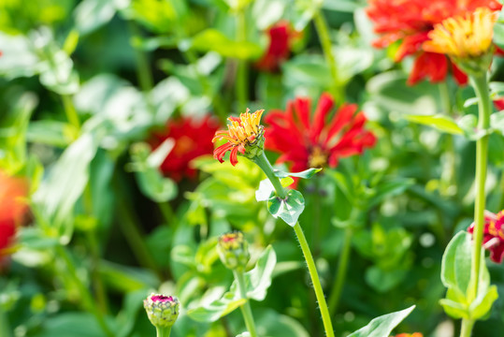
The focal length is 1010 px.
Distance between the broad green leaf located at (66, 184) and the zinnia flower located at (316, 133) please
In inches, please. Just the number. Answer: 7.9
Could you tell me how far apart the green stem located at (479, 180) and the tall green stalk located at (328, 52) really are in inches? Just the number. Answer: 10.8
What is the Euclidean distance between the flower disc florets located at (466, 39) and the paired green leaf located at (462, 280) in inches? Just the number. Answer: 5.4
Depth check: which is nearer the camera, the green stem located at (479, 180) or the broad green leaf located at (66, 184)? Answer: green stem
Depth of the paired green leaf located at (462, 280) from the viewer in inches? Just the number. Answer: 21.8
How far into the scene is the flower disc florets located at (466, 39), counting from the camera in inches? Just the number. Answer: 19.6
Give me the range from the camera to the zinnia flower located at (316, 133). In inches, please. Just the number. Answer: 27.7
